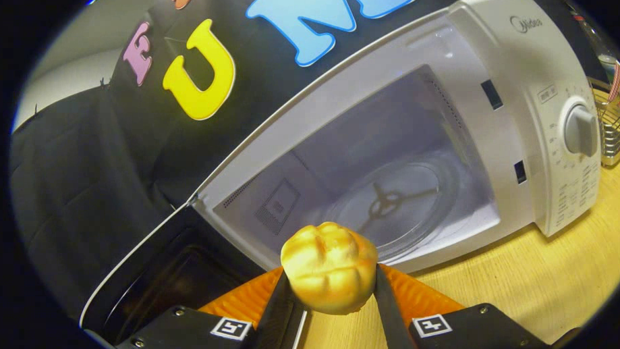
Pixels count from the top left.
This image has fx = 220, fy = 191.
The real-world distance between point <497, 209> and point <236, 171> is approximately 239mm.
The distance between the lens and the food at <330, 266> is 113mm.
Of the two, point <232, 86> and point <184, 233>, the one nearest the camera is point <184, 233>.
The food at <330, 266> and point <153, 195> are 960mm apart.
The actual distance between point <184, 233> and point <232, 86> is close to 479mm.
